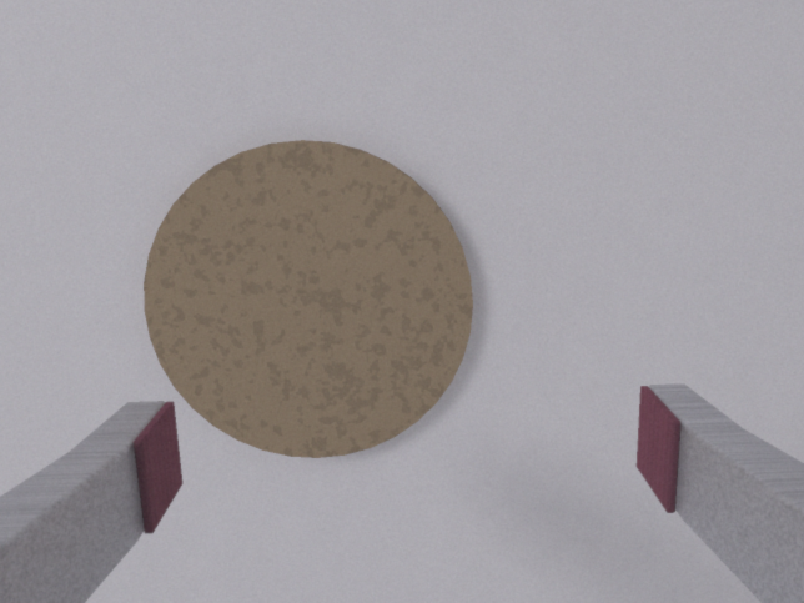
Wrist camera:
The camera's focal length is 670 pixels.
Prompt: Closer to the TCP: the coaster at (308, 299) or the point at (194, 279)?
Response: The coaster.

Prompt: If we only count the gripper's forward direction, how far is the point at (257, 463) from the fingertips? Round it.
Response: Around 7 centimetres.

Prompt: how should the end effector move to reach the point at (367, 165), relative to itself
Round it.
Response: Left: 1 centimetre, up: 5 centimetres, forward: 6 centimetres.

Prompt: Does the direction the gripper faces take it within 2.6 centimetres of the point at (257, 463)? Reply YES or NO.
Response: NO.

